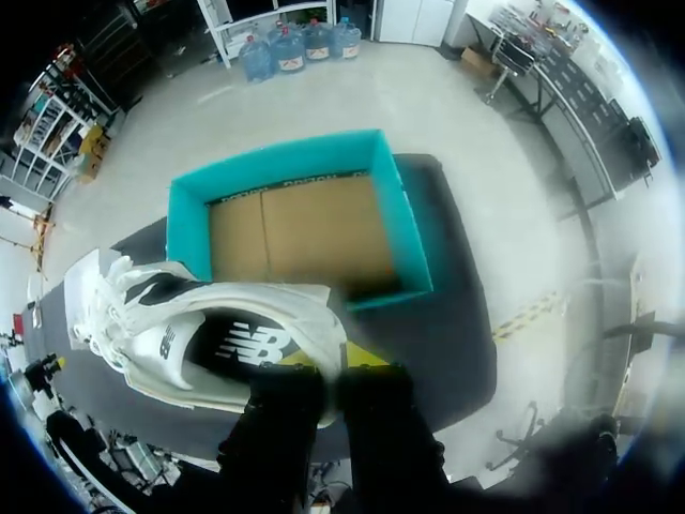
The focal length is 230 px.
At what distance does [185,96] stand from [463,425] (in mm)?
3842

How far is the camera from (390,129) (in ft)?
4.44

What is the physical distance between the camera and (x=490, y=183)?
126.7cm

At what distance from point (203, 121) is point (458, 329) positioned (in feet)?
7.30

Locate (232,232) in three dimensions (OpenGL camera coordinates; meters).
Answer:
(-0.227, 0.060, -0.461)

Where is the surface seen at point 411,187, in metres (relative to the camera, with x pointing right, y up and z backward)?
(0.175, 0.166, -0.485)

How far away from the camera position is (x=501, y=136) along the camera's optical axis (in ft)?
4.43

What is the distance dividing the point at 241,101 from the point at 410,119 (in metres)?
1.41

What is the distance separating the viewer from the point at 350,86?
4.743 feet

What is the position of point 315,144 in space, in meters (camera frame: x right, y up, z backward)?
(-0.035, 0.197, -0.348)

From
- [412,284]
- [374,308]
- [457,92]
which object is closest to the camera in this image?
[412,284]

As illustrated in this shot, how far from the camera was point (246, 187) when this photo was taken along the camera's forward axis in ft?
1.46

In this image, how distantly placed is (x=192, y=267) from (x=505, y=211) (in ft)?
5.71

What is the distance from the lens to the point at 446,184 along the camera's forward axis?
48.8 cm

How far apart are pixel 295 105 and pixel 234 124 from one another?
0.51 metres

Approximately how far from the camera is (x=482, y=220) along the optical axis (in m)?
1.22

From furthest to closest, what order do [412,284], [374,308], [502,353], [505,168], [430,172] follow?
[505,168] > [502,353] > [430,172] > [374,308] > [412,284]

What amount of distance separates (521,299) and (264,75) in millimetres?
2718

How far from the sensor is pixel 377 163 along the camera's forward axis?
40.5cm

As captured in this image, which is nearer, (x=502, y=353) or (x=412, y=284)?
(x=412, y=284)

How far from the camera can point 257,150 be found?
33.2cm

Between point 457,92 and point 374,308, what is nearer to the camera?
point 374,308
